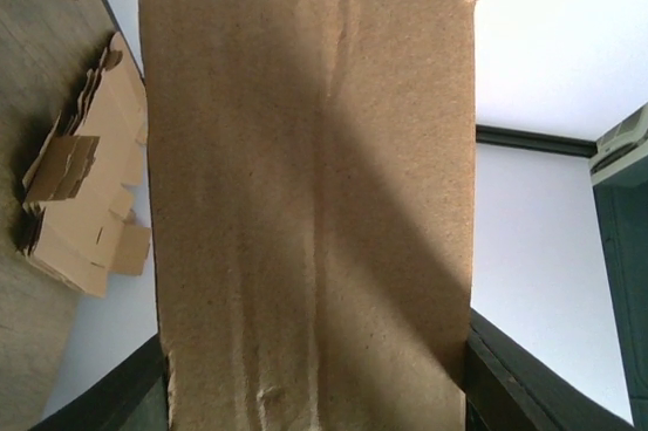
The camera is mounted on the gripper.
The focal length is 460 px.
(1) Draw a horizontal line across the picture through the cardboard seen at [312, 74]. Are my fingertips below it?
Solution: yes
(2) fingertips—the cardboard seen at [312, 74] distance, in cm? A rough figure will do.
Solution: 6
